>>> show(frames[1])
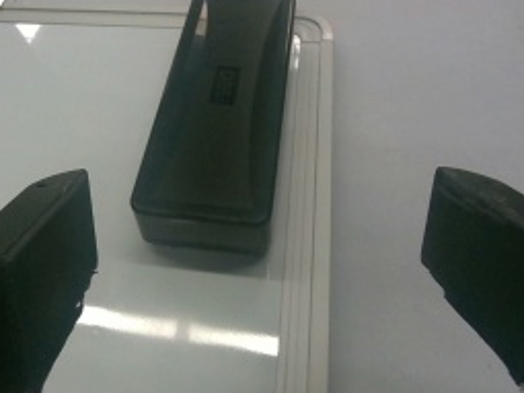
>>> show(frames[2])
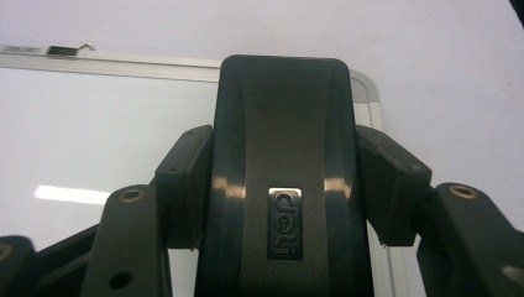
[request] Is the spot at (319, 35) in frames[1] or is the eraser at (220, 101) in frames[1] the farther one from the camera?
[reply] The spot at (319, 35) in frames[1]
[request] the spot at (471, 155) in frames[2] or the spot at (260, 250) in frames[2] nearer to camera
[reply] The spot at (260, 250) in frames[2]
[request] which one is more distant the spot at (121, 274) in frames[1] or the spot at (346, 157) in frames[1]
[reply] The spot at (346, 157) in frames[1]
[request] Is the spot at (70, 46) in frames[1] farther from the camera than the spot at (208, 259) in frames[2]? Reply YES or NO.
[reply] YES
